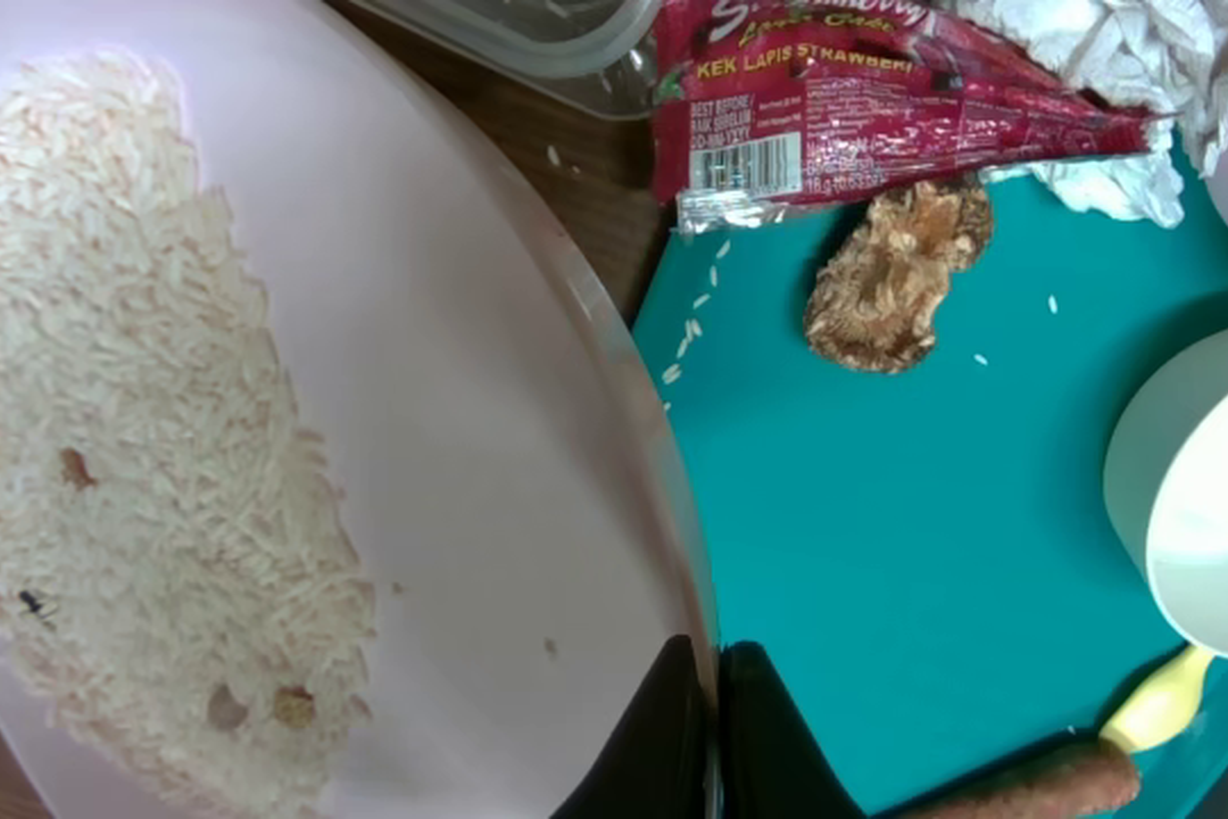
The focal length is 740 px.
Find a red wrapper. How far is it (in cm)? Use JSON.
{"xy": [835, 101], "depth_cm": 20.2}
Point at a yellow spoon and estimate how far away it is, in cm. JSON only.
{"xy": [1154, 715], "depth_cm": 30.6}
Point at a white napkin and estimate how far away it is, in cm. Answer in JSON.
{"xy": [1183, 58], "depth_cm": 19.4}
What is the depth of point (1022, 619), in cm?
29.3
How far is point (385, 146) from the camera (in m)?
0.101
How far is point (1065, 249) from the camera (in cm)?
24.1
